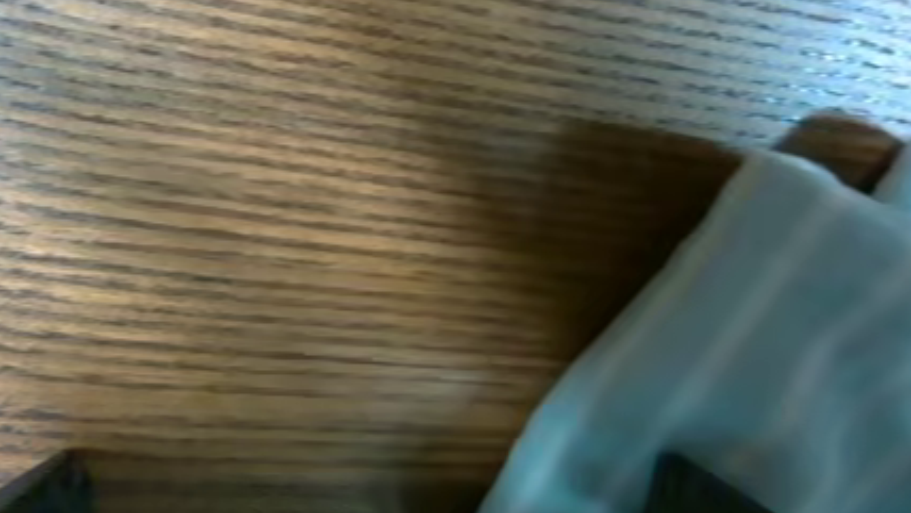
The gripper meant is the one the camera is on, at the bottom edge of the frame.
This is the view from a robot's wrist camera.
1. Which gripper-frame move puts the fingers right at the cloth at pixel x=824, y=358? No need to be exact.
right: 6 cm; up: 2 cm; forward: 0 cm
